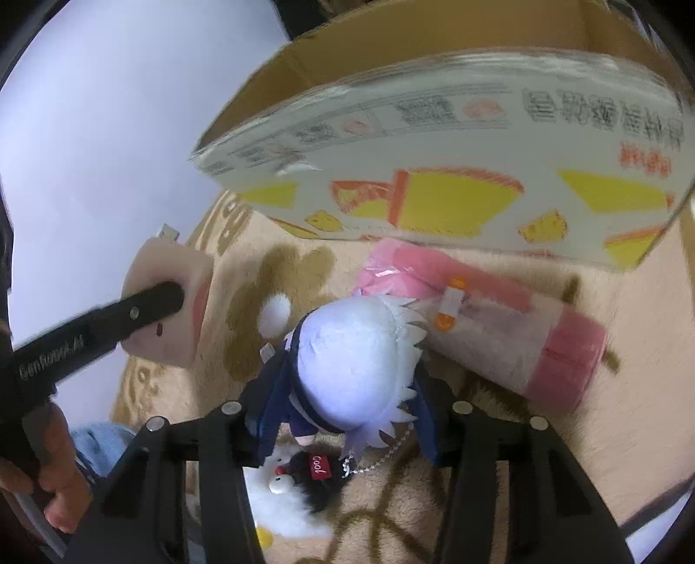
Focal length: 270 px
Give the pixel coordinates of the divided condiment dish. I can't spot any divided condiment dish.
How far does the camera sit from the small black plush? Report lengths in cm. 11.3 centimeters.
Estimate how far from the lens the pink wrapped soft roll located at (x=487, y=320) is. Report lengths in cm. 10.5 centimeters.
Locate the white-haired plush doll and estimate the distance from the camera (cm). (x=356, y=363), 9.8 centimeters
